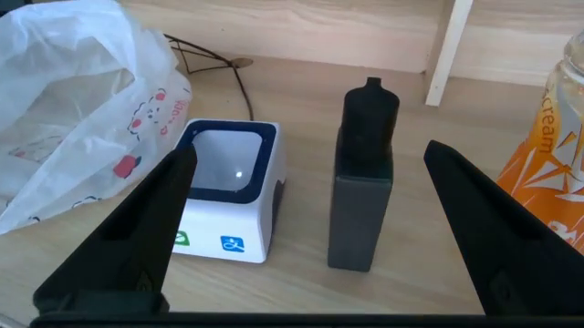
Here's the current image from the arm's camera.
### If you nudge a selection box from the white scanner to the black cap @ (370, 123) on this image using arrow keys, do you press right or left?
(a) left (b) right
b

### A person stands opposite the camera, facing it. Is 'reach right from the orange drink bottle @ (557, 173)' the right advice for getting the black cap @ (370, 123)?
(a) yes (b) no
a

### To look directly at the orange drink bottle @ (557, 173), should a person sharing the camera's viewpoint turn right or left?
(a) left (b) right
b

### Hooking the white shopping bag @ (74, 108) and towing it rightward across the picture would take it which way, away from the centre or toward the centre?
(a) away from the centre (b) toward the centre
b

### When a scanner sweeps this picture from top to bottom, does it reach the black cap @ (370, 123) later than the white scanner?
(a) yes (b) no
b

